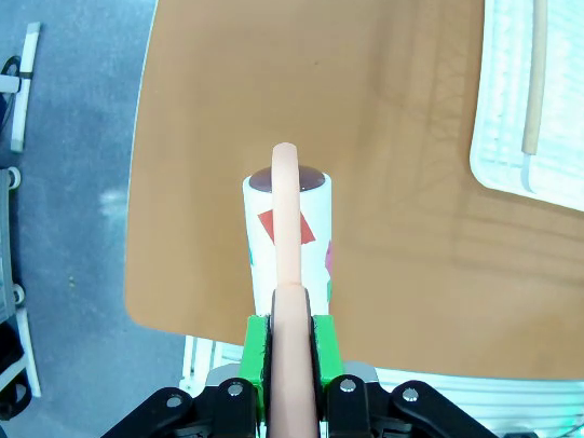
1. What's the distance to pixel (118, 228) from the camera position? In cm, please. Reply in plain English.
Pixel (118, 228) has a depth from the camera of 125.6 cm.
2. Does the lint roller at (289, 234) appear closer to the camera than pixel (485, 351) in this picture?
yep
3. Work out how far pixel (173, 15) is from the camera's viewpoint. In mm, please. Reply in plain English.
Relative to the camera, pixel (173, 15) sits at a depth of 390 mm.
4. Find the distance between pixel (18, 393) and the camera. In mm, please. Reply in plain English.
The camera sees pixel (18, 393) at a depth of 1336 mm.
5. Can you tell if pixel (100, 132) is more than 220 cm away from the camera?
nope
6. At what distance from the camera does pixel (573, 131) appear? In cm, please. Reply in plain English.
From the viewpoint of this photo, pixel (573, 131) is 39.8 cm away.
